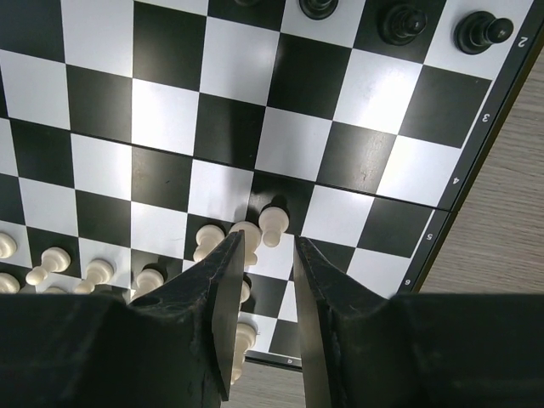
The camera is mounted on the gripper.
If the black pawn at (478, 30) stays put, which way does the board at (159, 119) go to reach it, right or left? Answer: Right.
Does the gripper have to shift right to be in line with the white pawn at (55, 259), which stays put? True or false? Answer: False.
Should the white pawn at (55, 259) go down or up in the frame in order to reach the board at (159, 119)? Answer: Up.
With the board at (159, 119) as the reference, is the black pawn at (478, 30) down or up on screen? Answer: Up.
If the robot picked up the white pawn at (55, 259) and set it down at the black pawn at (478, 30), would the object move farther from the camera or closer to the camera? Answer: Closer.
